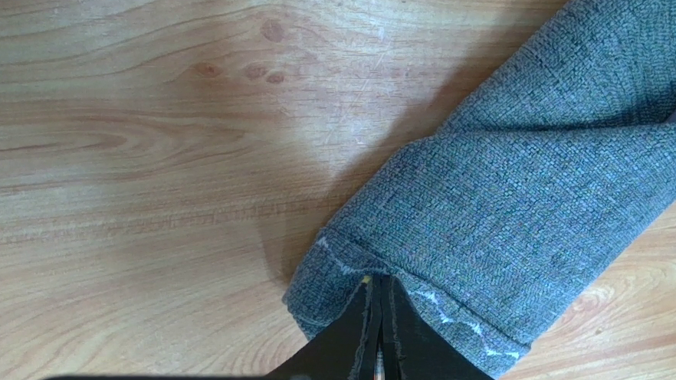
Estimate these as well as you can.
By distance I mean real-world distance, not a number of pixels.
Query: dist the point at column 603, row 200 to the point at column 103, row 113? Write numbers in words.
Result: fourteen centimetres
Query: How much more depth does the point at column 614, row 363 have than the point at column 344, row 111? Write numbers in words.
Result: ten centimetres
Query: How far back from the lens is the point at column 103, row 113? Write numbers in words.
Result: thirteen centimetres
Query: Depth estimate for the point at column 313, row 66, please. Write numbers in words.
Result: thirteen centimetres
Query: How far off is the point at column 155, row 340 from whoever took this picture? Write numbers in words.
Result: sixteen centimetres
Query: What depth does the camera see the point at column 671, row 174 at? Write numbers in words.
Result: fifteen centimetres
